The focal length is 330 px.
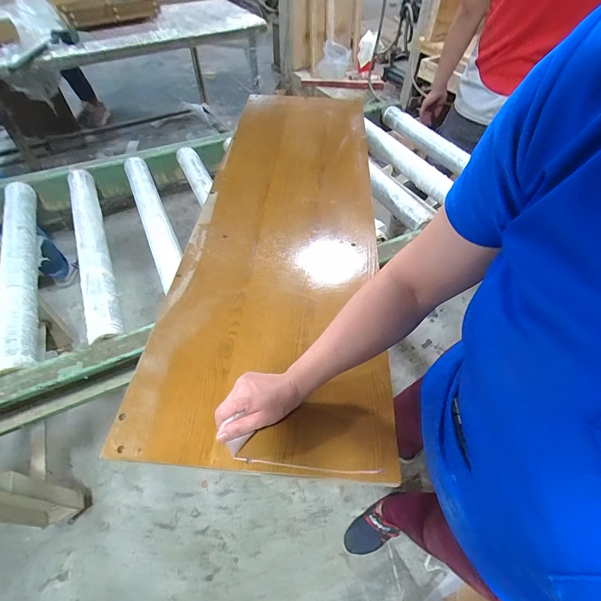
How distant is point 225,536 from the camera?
1.005m

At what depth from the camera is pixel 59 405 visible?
1.972ft

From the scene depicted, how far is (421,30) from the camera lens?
184.3 centimetres

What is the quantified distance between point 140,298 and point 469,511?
59.88 inches

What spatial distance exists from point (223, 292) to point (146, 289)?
114.1 centimetres

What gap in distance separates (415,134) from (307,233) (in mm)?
670

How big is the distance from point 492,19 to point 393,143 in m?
0.399

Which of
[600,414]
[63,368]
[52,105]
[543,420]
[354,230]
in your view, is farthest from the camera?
[52,105]

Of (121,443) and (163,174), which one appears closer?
(121,443)

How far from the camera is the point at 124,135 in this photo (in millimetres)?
2240

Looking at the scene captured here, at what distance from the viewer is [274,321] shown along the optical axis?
573 millimetres

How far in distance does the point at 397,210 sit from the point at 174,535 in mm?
1148

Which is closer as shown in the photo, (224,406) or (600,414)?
(600,414)

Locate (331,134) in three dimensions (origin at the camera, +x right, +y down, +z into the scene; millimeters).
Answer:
(94, -495, 982)

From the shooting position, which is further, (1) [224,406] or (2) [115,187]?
(2) [115,187]

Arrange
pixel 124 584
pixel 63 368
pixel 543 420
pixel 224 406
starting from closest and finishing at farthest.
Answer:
pixel 543 420 → pixel 224 406 → pixel 63 368 → pixel 124 584

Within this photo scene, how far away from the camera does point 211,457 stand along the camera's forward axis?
435mm

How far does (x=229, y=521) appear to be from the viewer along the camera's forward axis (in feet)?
3.382

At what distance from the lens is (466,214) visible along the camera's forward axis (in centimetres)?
27.0

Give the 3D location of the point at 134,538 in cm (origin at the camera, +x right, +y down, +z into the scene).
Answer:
(-50.1, 71.8, 99.2)

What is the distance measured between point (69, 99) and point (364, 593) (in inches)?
111.78

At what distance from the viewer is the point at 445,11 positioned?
163.4 cm

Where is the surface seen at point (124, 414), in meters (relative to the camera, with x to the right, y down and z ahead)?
(-0.251, 0.163, 0.469)
